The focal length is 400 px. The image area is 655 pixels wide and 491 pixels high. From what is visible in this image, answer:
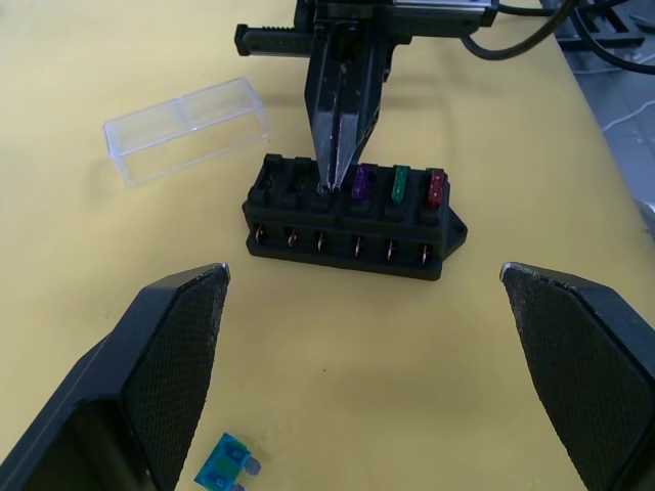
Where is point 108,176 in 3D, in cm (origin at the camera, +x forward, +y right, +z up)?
(25.0, -13.6, 4.1)

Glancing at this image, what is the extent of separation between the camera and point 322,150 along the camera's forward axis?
0.573 ft

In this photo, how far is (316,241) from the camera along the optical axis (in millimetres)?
189

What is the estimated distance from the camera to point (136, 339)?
6.4cm

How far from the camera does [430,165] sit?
229mm

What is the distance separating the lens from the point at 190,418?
0.249 feet

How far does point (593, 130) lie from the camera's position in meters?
0.24

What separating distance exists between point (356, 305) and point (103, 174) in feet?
0.60

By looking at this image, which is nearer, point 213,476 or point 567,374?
point 567,374

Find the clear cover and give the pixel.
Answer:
[184, 128]

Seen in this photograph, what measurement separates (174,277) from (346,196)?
10.8 cm

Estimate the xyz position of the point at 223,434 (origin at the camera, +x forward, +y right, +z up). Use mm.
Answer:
(153, -39, -74)

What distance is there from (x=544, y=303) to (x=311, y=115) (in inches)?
5.09

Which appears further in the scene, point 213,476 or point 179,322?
point 213,476

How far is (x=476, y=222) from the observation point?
20.4 cm

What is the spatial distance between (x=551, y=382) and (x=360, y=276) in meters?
0.12

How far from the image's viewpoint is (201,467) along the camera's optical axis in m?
0.15

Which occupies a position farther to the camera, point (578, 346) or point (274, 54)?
point (274, 54)
